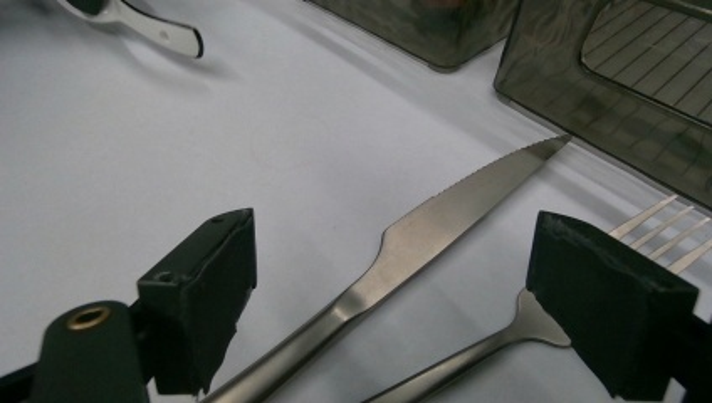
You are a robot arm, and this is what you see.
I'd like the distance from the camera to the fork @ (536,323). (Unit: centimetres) Approximately 11.8 cm.
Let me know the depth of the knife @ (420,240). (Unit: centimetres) About 13.6 cm.
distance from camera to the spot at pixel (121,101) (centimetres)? About 20.5 cm.
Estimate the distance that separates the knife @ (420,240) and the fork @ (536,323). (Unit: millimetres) About 46 mm.
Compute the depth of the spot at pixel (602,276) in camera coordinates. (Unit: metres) Estimated at 0.070 m.
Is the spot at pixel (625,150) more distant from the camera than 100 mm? Yes.
